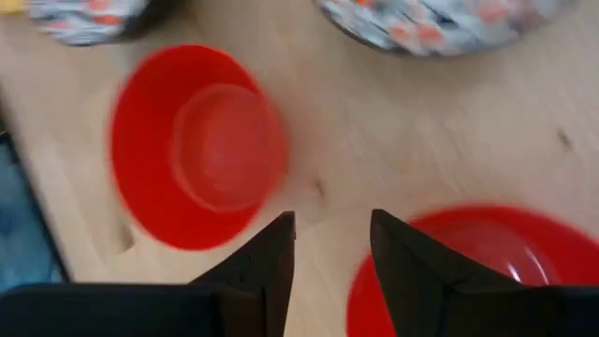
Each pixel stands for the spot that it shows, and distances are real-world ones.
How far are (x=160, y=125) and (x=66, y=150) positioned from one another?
13.3 cm

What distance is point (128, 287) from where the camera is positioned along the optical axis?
0.115ft

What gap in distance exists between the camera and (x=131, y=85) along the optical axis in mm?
187

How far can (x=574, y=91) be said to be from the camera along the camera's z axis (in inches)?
5.80

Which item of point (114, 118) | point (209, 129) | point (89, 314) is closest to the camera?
point (89, 314)

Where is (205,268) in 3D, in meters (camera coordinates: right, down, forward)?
(-0.073, 0.074, 0.231)

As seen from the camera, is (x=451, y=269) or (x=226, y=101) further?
(x=226, y=101)

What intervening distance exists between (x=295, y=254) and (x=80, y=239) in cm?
21.3

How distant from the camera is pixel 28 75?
11.35 inches

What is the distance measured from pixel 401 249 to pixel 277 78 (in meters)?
0.152

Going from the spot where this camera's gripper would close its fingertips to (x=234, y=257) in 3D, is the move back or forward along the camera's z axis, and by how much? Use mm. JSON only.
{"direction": "back", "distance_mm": 39}

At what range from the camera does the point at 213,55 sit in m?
0.175

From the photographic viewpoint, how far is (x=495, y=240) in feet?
0.537

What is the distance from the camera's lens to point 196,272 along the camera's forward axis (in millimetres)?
234

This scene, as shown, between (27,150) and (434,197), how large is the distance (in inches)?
14.52

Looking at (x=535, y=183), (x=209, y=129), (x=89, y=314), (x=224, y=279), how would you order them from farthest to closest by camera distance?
1. (x=209, y=129)
2. (x=535, y=183)
3. (x=224, y=279)
4. (x=89, y=314)

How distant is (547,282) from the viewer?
0.514 ft

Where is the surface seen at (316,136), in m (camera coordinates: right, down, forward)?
(0.010, -0.022, 0.194)

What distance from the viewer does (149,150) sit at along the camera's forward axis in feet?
0.689

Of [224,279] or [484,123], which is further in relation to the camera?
[484,123]

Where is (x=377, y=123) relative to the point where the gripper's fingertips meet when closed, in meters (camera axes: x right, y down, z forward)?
(0.034, -0.047, 0.071)

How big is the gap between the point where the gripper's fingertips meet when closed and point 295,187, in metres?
0.094

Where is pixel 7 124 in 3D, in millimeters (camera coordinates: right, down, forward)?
(-295, -46, 302)

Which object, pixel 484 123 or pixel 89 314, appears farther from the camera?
pixel 484 123

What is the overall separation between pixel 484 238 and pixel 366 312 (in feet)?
0.272

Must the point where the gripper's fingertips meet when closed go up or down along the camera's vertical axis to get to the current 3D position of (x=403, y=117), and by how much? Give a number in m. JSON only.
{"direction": "up", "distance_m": 0.049}

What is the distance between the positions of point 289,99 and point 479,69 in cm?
10.9
